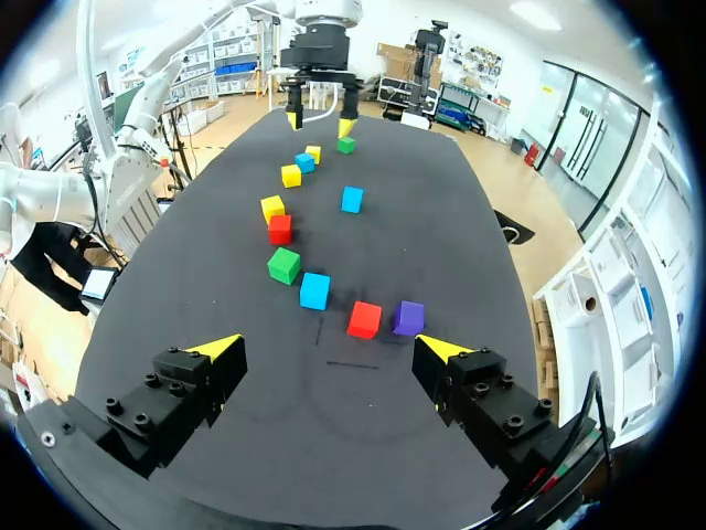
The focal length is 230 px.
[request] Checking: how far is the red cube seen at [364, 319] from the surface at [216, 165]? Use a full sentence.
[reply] The red cube seen at [364, 319] and the surface at [216, 165] sit about 18.8 inches from each other.
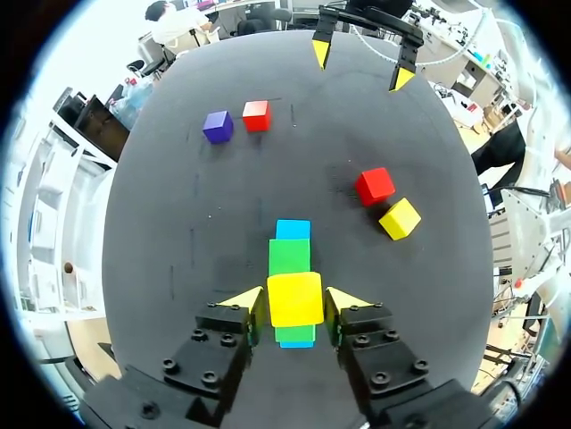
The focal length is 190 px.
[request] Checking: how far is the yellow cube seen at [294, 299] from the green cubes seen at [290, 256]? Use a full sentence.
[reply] The yellow cube seen at [294, 299] and the green cubes seen at [290, 256] sit about 1.7 inches from each other.
